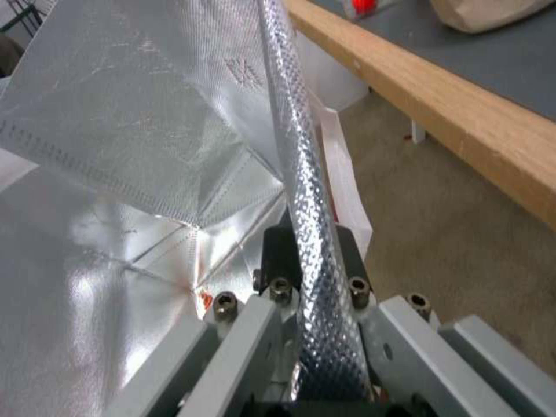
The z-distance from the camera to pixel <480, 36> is 26.2 cm.
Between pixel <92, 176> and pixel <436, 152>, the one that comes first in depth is pixel <92, 176>.
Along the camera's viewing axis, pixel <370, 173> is 122.9 cm out.
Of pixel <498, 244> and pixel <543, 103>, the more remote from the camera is pixel <498, 244>.
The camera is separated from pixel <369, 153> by 129.9 cm.
